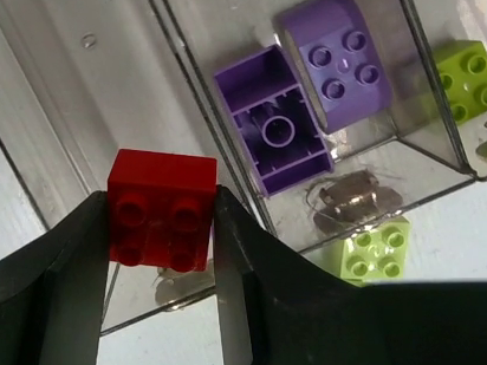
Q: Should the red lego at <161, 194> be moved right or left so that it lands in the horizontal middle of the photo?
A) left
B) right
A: B)
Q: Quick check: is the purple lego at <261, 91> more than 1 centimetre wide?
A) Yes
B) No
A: A)
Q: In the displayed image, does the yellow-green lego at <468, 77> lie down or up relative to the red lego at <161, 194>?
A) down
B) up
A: B)
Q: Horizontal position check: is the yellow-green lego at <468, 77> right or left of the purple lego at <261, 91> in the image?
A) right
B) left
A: A)
